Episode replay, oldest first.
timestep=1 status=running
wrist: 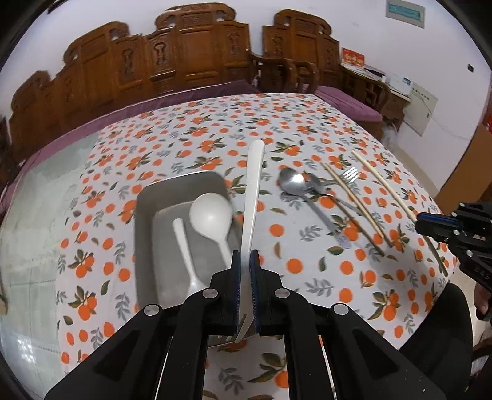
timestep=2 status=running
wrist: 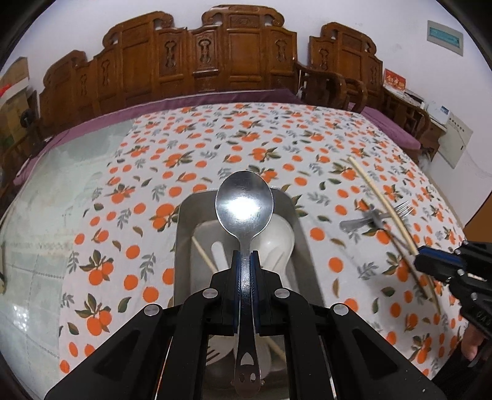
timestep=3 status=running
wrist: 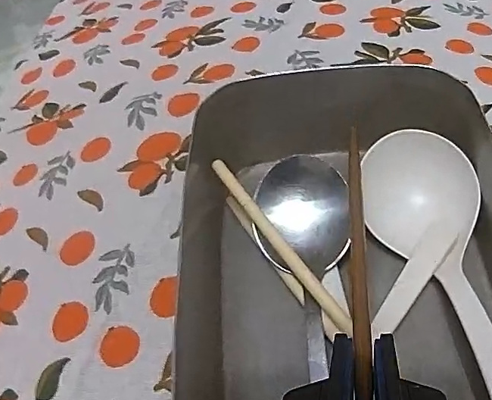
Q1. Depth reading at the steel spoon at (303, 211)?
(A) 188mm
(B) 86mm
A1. A

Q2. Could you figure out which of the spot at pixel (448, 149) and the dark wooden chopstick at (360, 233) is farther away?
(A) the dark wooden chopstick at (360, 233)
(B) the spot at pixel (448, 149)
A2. B

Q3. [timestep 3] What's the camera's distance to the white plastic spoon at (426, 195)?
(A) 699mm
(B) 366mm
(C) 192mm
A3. C

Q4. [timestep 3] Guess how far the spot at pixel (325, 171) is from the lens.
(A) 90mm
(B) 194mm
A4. B

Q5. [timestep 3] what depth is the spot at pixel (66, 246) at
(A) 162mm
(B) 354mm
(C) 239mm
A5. C

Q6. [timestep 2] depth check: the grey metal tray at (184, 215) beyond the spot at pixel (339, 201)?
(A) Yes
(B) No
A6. B

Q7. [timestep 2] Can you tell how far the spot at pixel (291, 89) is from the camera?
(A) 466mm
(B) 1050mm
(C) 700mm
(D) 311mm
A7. B

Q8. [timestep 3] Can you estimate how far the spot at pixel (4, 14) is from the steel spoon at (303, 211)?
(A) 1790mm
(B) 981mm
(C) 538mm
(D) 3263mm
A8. C

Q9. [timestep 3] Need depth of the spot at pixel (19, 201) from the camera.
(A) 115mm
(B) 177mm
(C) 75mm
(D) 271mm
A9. D

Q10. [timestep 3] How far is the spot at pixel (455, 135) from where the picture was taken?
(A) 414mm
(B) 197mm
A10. B

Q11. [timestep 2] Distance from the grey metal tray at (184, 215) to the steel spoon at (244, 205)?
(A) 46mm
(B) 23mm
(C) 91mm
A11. C

